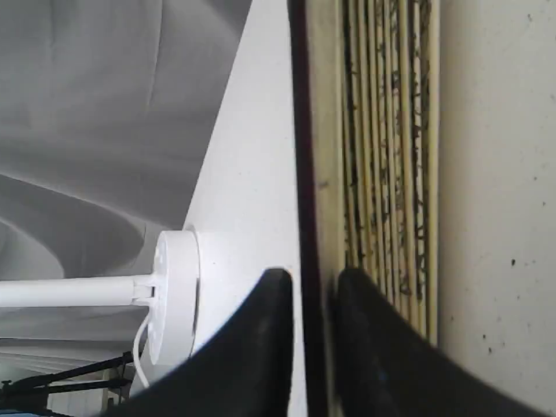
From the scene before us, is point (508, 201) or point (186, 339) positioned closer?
point (508, 201)

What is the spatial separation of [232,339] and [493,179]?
0.083 m

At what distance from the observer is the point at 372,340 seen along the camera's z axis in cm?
8.3

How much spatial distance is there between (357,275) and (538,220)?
47mm

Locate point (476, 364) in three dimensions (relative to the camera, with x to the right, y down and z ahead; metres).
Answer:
(0.052, 0.041, 0.137)

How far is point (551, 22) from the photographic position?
0.384 ft

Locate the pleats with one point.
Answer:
(388,145)

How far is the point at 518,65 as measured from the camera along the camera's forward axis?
12.5 cm

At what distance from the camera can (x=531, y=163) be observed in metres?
0.122

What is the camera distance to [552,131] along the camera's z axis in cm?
11.7

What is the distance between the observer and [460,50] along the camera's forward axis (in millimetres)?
144

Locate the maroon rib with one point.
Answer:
[310, 174]

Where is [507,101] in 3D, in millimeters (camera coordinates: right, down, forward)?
(58, -27, 128)

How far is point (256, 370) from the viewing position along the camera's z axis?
0.244ft

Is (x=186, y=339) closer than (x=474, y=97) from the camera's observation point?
No

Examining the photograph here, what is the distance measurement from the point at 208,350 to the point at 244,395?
0.017m

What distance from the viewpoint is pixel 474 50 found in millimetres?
139
